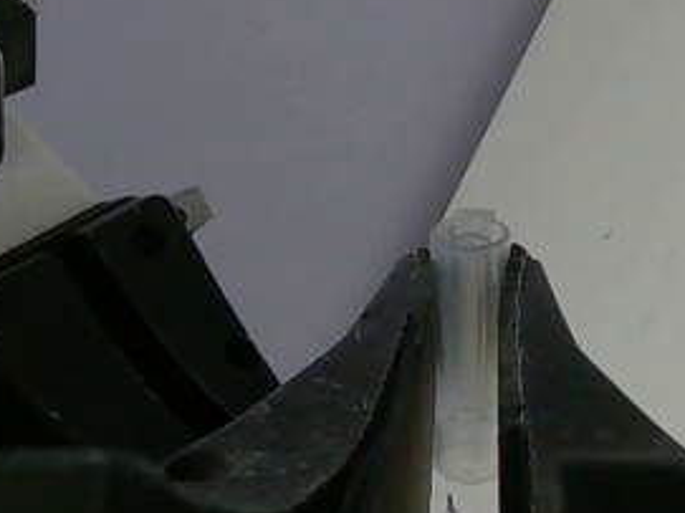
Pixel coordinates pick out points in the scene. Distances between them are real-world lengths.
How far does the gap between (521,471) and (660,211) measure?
54.5cm

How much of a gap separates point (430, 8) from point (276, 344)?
0.303 m

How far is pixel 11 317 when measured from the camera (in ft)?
0.703

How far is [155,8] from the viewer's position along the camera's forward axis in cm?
74.6

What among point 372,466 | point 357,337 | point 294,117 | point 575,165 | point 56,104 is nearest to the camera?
point 372,466

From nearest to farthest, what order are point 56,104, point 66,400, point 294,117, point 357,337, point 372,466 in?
1. point 372,466
2. point 357,337
3. point 66,400
4. point 56,104
5. point 294,117

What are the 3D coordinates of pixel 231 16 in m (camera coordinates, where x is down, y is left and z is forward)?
(-0.183, 0.084, 0.763)

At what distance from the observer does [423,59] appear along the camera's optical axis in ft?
2.670

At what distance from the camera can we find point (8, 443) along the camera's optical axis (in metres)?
0.217

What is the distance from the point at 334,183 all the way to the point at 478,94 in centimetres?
14.5

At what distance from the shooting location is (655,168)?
0.607m

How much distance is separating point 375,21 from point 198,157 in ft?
0.576

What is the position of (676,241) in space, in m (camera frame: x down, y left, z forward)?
(-0.008, -0.196, 0.566)

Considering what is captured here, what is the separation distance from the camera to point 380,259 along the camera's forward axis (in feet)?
2.787

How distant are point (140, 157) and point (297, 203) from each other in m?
0.126

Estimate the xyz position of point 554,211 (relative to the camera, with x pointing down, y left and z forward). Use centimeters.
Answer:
(-3.2, -15.0, 69.1)

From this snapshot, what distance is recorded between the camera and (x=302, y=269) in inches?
32.78

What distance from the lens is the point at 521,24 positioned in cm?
83.0

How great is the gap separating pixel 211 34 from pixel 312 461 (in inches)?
28.12

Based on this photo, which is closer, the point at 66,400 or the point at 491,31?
the point at 66,400

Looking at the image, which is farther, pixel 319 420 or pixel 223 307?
pixel 223 307

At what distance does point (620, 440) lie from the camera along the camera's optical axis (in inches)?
3.17
